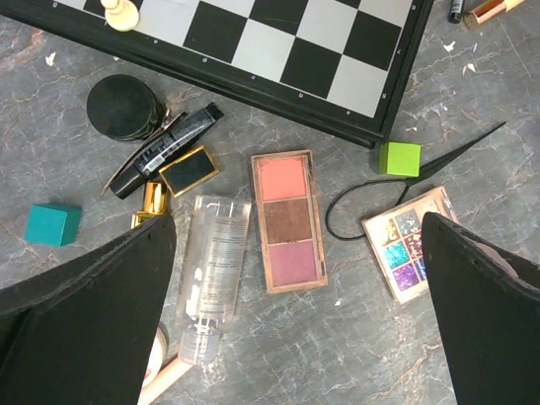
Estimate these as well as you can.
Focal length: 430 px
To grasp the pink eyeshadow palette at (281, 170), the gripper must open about 4.6 cm.
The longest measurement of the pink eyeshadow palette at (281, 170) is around 10.5 cm.
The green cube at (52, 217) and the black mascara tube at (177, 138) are 10.0 cm apart.
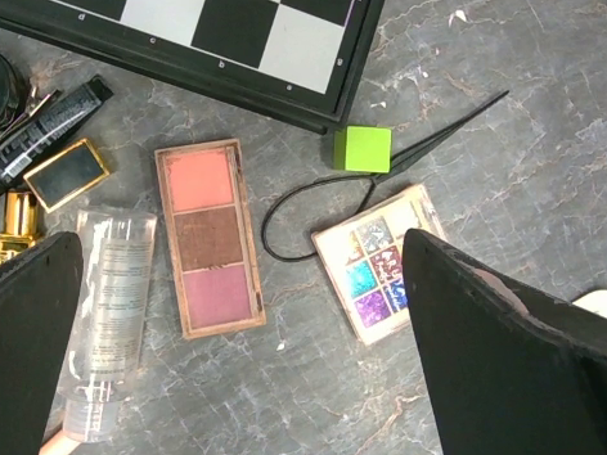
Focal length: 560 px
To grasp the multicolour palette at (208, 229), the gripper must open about 4.5 cm.
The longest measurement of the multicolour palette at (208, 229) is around 10.5 cm.
